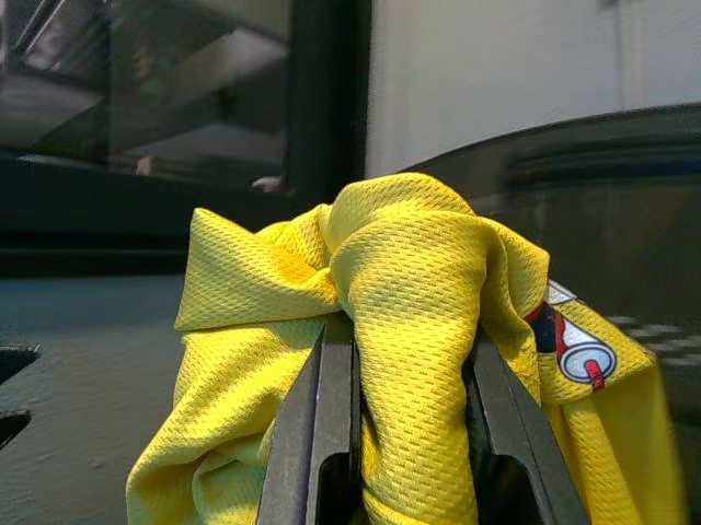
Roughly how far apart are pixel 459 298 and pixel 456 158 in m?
0.337

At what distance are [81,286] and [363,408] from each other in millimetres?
429

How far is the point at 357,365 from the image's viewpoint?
0.267 feet

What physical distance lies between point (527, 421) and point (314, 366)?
3.7 cm

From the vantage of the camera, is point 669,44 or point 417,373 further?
point 669,44

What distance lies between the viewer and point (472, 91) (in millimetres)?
599

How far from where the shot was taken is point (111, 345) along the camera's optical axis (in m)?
0.434

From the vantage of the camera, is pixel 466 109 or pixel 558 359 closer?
pixel 558 359

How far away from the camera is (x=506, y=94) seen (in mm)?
567

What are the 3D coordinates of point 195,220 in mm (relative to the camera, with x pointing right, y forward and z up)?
(-41, 117, 10)

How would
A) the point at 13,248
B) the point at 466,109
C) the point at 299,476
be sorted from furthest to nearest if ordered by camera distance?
the point at 466,109 → the point at 13,248 → the point at 299,476

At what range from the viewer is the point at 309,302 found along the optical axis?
103 millimetres

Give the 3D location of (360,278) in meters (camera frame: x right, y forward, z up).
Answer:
(0.002, 0.083, -0.004)

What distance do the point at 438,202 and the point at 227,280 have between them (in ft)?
0.188

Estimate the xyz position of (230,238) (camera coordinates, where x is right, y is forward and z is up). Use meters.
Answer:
(-0.030, 0.112, 0.005)

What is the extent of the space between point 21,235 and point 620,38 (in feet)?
2.062

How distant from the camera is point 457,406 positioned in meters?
0.071

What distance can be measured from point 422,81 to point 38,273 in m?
0.536

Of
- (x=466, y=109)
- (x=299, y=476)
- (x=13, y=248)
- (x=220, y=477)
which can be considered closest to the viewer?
(x=299, y=476)

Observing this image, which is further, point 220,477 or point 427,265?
point 220,477

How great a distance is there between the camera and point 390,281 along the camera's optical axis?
0.077m

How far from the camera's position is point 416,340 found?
7.3 cm

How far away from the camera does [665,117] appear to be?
27.8cm
